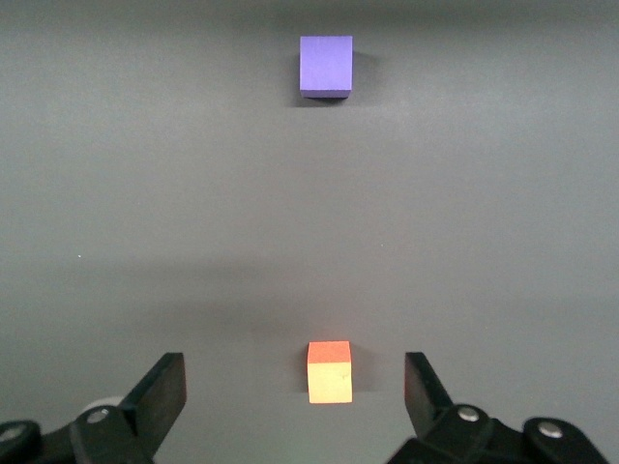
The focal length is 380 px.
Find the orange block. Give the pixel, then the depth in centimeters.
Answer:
(329, 371), 51.1 centimeters

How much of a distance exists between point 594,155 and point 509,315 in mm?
247

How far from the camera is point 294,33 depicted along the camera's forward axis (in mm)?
480

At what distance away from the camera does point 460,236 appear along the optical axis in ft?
1.719

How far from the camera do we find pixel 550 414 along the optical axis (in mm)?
574

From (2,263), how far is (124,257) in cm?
19.1

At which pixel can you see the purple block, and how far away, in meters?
(326, 66), 0.432 meters

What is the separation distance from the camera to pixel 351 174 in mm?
513

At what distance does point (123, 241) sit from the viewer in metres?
0.546

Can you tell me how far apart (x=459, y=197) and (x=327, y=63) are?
25.1 cm

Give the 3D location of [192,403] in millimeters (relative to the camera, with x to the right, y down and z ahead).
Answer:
(-191, 273, 595)

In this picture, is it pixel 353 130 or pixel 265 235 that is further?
pixel 265 235

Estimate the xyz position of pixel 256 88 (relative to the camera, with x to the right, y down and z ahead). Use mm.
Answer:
(-73, -193, 495)

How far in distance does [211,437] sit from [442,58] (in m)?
0.663

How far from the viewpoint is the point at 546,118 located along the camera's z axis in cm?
48.8

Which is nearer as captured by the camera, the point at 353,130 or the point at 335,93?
the point at 335,93

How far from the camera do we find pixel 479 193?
0.511 meters

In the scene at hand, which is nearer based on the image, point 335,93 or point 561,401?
point 335,93

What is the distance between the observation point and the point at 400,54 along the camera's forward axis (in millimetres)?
480
